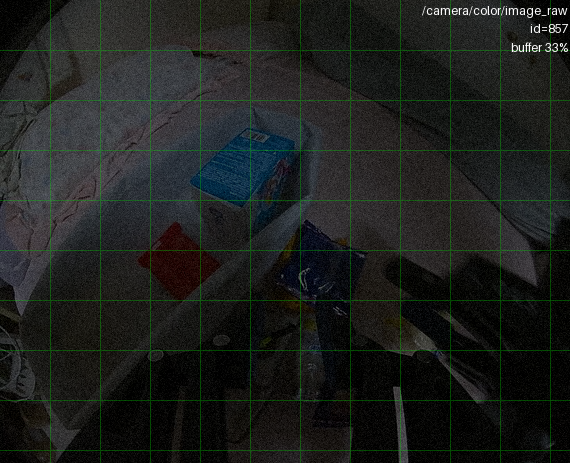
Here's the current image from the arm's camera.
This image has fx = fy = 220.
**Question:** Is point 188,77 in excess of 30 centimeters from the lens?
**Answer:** yes

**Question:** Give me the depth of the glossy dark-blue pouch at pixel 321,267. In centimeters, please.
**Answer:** ~21 centimeters

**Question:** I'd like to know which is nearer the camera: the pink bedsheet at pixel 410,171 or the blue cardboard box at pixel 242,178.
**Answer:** the blue cardboard box

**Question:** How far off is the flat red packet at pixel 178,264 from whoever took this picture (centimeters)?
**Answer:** ~21 centimeters

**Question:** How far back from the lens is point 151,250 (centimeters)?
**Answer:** ~21 centimeters

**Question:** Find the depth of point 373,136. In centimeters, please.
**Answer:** ~41 centimeters

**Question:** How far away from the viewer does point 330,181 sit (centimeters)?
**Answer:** ~32 centimeters

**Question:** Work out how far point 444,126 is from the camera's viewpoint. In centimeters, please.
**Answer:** ~42 centimeters

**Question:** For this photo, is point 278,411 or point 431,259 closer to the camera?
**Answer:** point 278,411

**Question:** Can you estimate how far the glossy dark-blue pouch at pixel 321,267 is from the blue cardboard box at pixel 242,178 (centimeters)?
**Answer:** ~11 centimeters

